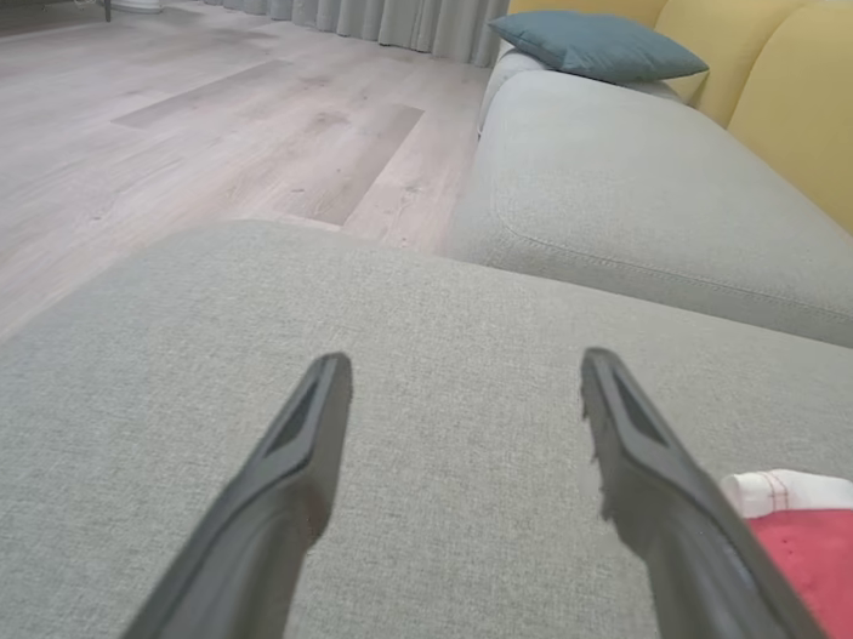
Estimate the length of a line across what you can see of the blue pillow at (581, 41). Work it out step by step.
Actual span: about 66.3 cm
Edges: (489, 20), (707, 71)
Span in pixels = sqrt((707 - 489)^2 + (71 - 20)^2) = 224 px
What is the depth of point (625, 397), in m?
0.092
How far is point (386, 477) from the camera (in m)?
0.255
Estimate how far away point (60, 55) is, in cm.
199.6
